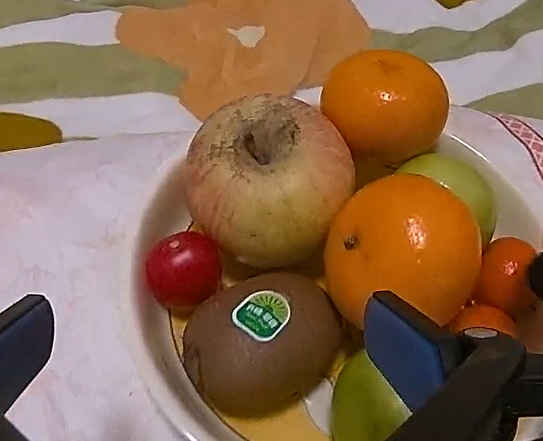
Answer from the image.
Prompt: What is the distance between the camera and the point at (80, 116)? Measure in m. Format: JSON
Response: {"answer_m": 0.552}

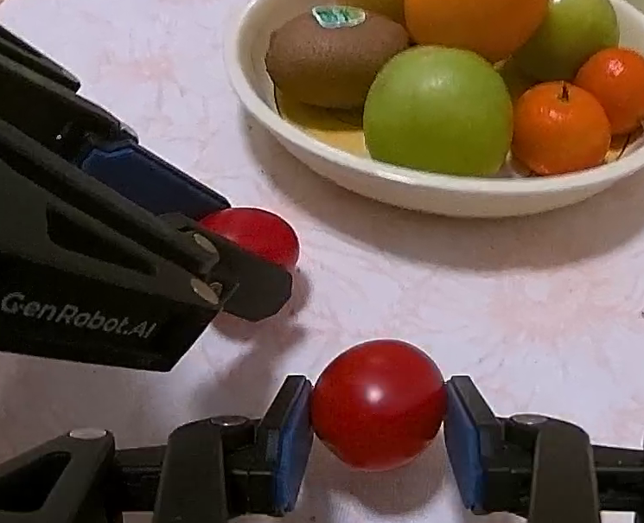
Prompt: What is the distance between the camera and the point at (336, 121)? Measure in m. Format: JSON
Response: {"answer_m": 0.262}

